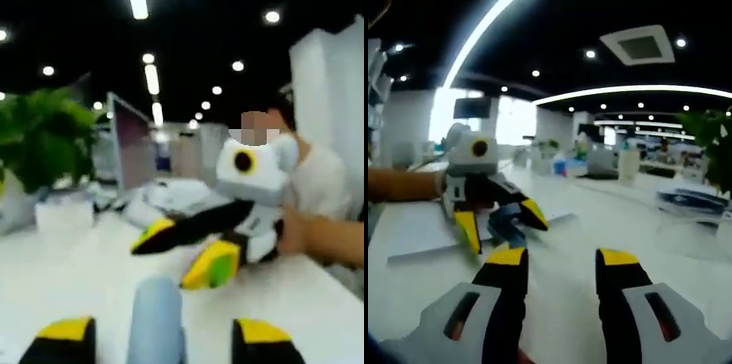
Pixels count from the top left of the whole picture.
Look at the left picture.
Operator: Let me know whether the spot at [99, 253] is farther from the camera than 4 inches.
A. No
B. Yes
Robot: B
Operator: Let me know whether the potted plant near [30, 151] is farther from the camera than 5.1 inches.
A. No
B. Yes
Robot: B
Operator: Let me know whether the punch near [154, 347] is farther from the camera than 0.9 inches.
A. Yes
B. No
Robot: A
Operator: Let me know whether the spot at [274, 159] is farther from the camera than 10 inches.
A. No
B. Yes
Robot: A
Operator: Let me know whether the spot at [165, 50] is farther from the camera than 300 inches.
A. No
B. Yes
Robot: A
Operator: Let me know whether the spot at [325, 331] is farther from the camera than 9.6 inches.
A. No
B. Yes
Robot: A
